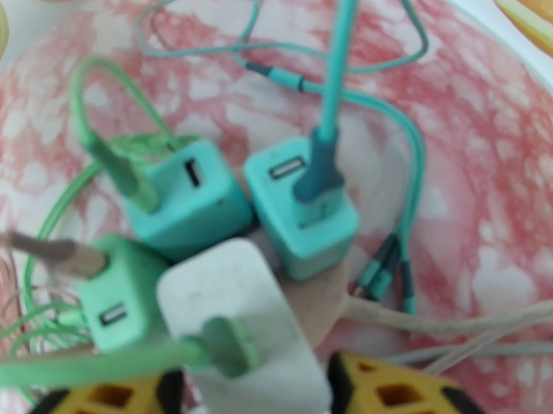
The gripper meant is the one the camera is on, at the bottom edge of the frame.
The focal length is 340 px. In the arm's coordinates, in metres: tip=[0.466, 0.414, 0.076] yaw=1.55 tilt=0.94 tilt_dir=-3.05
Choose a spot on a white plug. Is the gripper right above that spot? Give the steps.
White plug: at (280, 374)
Going straight down, the gripper lands at: (262, 375)
Offset right in the picture ≈ 0.007 m
Offset up in the picture ≈ 0.001 m
Picture right, in the arm's axes = (cos(yaw), sin(yaw)) = (cos(1.55), sin(1.55)) = (0.021, 1.000)
Picture up, in the arm's axes = (-sin(yaw), cos(yaw)) = (-1.000, 0.021)
Move = offset right * picture right + offset up * picture up = 0.007 * (0.021, 1.000) + 0.001 * (-1.000, 0.021) = (-0.001, 0.007) m
Goal = tip + move = (0.466, 0.414) + (-0.001, 0.007) = (0.465, 0.421) m
Length of the move = sqrt((-0.001)^2 + 0.007^2) = 0.007 m
Lined up (within 0.02 m)? 0.007 < 0.02, so yes
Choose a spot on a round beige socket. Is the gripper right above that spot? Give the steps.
Round beige socket: at (332, 295)
Going straight down, the gripper lands at: (262, 375)
Offset right in the picture ≈ 0.023 m
Offset up in the picture ≈ 0.028 m
Picture right, in the arm's axes = (cos(yaw), sin(yaw)) = (cos(1.55), sin(1.55)) = (0.021, 1.000)
Picture up, in the arm's axes = (-sin(yaw), cos(yaw)) = (-1.000, 0.021)
Move = offset right * picture right + offset up * picture up = 0.023 * (0.021, 1.000) + 0.028 * (-1.000, 0.021) = (-0.028, 0.024) m
Goal = tip + move = (0.466, 0.414) + (-0.028, 0.024) = (0.438, 0.438) m
Length of the move = sqrt((-0.028)^2 + 0.024^2) = 0.037 m
Lined up (within 0.02 m)? 0.037 >= 0.02, so no
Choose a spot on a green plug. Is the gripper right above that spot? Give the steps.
Green plug: at (118, 297)
Going straight down, the gripper lands at: (262, 375)
Offset right in the picture ≈ -0.046 m
Offset up in the picture ≈ 0.023 m
Picture right, in the arm's axes = (cos(yaw), sin(yaw)) = (cos(1.55), sin(1.55)) = (0.021, 1.000)
Picture up, in the arm's axes = (-sin(yaw), cos(yaw)) = (-1.000, 0.021)
Move = offset right * picture right + offset up * picture up = -0.046 * (0.021, 1.000) + 0.023 * (-1.000, 0.021) = (-0.024, -0.046) m
Goal = tip + move = (0.466, 0.414) + (-0.024, -0.046) = (0.442, 0.368) m
Length of the move = sqrt((-0.024)^2 + (-0.046)^2) = 0.052 m
Lined up (within 0.02 m)? 0.052 >= 0.02, so no
